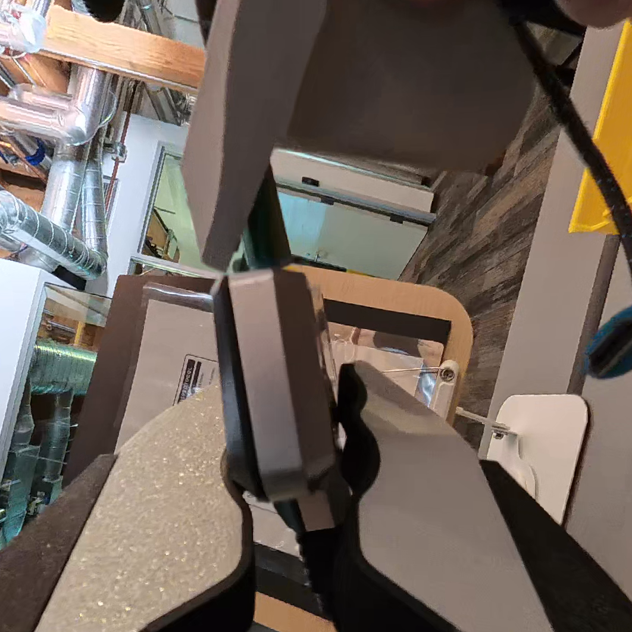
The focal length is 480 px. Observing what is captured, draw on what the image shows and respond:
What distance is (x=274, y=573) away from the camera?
1.346 feet

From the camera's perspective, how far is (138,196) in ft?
13.758

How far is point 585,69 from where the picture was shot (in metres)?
0.675

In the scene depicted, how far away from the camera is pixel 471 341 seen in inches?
16.67

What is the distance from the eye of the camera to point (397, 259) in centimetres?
493.8

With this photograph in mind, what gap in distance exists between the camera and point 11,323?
8.733ft

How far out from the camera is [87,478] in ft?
0.269

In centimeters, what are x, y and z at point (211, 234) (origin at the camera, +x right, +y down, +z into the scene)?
(-2.2, -1.5, 10.4)

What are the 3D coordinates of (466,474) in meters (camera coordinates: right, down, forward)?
(0.028, 0.031, 0.087)

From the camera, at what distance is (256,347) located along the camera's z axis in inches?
3.05

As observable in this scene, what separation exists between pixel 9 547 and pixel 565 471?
459mm

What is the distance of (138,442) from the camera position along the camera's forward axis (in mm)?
92

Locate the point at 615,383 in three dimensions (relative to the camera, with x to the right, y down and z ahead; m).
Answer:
(0.253, 0.062, 0.410)
